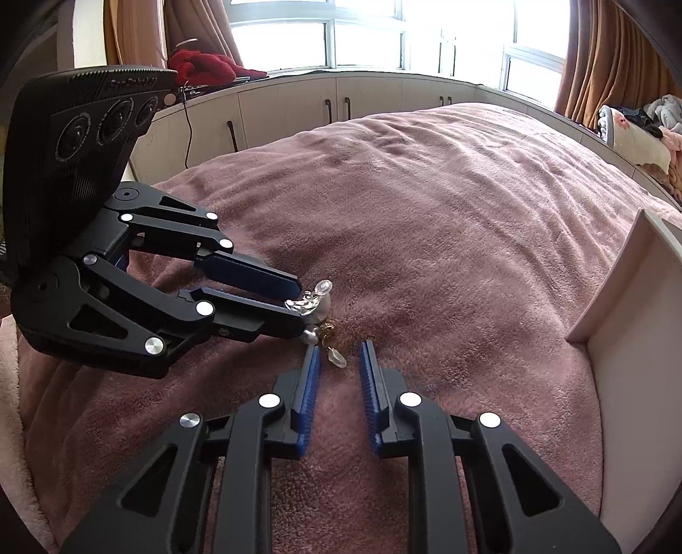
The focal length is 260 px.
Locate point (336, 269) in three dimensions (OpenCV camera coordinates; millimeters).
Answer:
(-2, -8, 154)

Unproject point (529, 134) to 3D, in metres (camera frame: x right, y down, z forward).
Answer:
(0.353, -0.277, 0.334)

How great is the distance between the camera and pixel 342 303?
141 millimetres

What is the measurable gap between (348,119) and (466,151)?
75.7cm

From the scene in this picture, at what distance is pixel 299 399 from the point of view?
0.261 feet

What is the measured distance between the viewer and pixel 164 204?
136mm

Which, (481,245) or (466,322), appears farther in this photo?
(481,245)

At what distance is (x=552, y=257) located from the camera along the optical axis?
0.151 metres

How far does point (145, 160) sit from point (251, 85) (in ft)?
1.211

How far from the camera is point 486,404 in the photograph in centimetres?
9.4

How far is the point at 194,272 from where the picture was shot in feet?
0.511

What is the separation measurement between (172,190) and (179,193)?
0.067 ft

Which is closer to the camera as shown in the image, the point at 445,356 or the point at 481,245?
the point at 445,356

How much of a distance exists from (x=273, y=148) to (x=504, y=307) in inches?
11.80

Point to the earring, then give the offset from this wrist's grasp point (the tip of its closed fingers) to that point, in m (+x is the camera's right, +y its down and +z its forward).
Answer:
[313, 302], offset (-0.015, -0.026, 0.007)

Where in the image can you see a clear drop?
(336, 360)

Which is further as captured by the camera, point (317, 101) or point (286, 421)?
point (317, 101)

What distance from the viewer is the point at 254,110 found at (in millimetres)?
631

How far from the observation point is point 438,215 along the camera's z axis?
177mm
